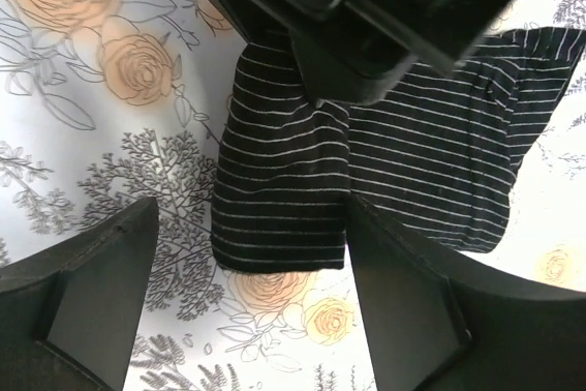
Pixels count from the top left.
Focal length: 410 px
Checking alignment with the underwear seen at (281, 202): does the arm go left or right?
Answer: right
